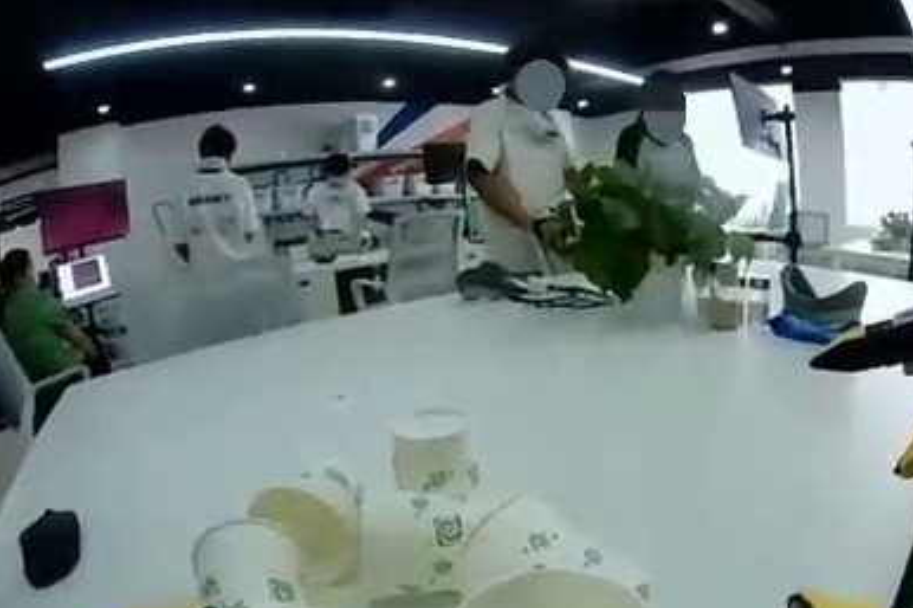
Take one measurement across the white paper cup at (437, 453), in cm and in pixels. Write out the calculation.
Physical size ~ 4.9 cm
Edge pixels: (393, 453), (469, 453)
Size in the image = 469 - 393 = 76 px
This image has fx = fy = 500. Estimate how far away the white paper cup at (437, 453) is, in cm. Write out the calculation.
Distance from the camera = focal length * physical size / size in the image = 500 * 4.9 / 76 = 32.2 cm
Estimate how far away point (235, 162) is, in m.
4.257
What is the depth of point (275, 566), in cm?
23.0
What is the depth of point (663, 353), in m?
0.726
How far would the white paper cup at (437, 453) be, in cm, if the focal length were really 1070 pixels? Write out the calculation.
Distance from the camera = focal length * physical size / size in the image = 1070 * 4.9 / 76 = 69.0 cm
